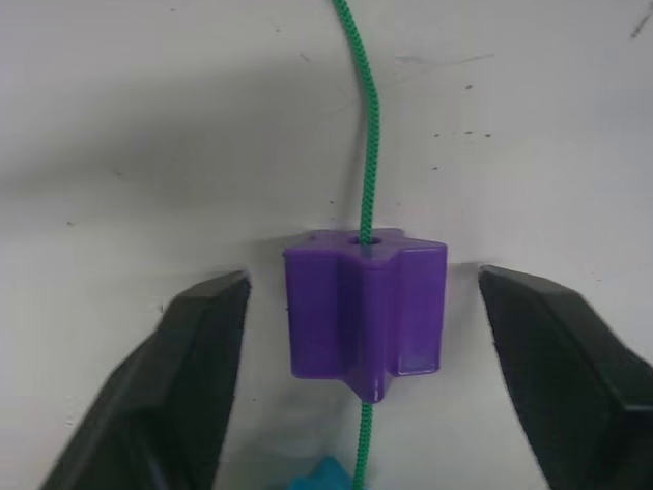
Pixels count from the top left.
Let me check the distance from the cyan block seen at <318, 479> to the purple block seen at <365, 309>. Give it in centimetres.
Around 5.8 centimeters, point to point.

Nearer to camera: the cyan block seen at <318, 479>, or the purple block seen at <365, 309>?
The purple block is closer to the camera.

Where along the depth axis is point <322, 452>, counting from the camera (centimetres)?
It's 11.2 centimeters away.

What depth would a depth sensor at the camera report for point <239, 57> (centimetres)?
I'd say 9.5 centimeters.

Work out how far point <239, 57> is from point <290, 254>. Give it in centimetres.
Just about 4.8 centimeters.

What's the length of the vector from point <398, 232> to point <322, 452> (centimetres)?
That's roughly 6.4 centimeters.

